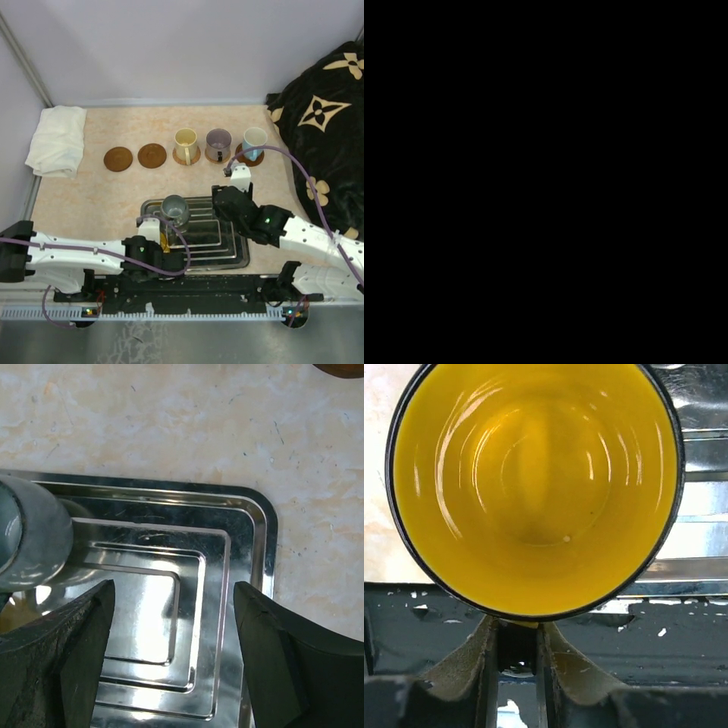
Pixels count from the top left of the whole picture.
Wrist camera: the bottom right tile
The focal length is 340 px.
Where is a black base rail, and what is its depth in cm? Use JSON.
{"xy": [719, 641], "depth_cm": 21.2}
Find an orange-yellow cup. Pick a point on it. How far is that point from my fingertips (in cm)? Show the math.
Where the fingertips would meet: pixel (517, 616), depth ~ 14.9 cm
Orange-yellow cup: pixel (533, 485), depth ~ 15.5 cm
Ahead = object depth - fingertip depth = 15.5 - 14.9 = 0.6 cm
Right of the fingertips ~ 0.7 cm
Down from the fingertips ~ -5.9 cm
Distance = sqrt(ahead**2 + right**2 + down**2) = sqrt(0.6**2 + 0.7**2 + (-5.9)**2) = 6.0 cm
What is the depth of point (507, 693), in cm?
23.0
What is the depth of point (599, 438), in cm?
13.8
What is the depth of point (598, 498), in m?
0.148
